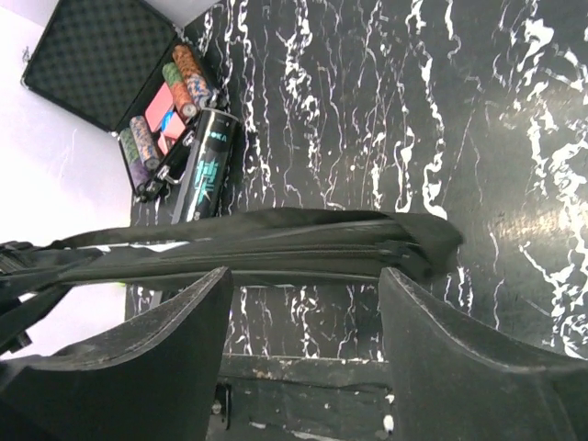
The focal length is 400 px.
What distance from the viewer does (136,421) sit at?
2.72 inches

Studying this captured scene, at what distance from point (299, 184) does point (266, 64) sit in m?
0.244

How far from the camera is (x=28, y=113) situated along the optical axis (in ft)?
2.790

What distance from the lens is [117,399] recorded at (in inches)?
2.45

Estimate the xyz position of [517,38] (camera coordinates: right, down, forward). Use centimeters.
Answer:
(25.1, -20.5, 43.4)

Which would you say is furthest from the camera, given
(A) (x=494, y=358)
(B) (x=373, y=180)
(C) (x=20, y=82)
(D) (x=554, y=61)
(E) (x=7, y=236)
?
(C) (x=20, y=82)

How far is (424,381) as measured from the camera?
90 mm

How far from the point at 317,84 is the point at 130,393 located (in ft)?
1.987

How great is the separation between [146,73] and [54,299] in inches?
25.83

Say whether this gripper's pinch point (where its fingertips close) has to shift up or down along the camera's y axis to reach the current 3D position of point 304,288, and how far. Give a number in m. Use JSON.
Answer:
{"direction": "down", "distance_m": 0.076}

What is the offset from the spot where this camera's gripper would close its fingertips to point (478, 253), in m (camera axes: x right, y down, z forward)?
(0.198, 0.014, 0.278)

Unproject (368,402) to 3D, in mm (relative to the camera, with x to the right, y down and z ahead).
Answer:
(93, 227, 486)

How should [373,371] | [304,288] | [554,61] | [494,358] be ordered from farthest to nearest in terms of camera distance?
[304,288], [373,371], [554,61], [494,358]

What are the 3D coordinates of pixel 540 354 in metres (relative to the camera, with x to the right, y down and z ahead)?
(0.046, 0.025, 0.072)

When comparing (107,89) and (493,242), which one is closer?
(493,242)

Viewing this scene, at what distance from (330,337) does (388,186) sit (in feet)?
0.707

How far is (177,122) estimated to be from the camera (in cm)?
80.8

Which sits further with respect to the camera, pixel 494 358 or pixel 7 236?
pixel 7 236

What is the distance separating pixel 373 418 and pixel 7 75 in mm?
941

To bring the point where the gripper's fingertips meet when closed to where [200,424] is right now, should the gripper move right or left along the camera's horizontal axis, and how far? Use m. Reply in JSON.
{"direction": "left", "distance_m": 0.030}

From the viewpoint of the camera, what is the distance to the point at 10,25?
0.848m

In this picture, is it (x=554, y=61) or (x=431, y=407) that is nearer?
(x=431, y=407)

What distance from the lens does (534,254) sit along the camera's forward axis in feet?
1.285

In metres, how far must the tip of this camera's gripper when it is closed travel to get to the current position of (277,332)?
0.469

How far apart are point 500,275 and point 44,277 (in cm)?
44.4

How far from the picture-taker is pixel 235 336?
0.650 meters

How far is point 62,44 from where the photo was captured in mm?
816
